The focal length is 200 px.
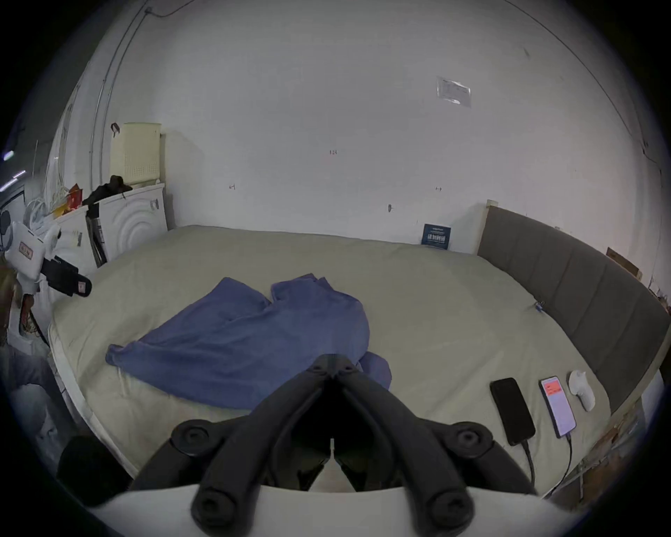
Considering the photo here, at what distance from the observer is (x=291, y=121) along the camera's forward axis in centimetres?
88.9

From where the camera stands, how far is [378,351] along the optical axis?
36.6cm

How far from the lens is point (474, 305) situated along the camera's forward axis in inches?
19.78

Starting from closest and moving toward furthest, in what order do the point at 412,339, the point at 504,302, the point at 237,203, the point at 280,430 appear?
the point at 280,430 < the point at 412,339 < the point at 504,302 < the point at 237,203

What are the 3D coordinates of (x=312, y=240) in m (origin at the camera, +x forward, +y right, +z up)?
(0.985, -0.115, 0.146)

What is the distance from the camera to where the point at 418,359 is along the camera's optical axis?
1.130ft

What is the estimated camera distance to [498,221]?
0.79m

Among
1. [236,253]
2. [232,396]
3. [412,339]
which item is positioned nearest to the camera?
[232,396]

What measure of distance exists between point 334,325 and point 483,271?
28.72 inches

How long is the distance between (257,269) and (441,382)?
615 mm

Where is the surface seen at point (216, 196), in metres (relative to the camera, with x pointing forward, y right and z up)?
(1.118, -0.798, 0.484)

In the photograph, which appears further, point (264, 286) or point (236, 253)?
point (236, 253)

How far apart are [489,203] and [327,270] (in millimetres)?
1030

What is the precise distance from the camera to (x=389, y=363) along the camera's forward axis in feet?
1.11

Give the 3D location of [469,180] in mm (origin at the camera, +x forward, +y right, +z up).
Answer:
(911, 776, 516)

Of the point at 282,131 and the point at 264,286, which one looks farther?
the point at 282,131

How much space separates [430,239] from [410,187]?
331mm

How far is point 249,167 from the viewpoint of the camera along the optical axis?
1.02 metres

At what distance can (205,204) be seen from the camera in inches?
45.13

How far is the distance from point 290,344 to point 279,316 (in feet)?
0.26

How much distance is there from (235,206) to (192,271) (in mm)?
701

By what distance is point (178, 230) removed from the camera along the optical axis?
104.4cm

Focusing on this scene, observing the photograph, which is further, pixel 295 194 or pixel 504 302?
pixel 295 194
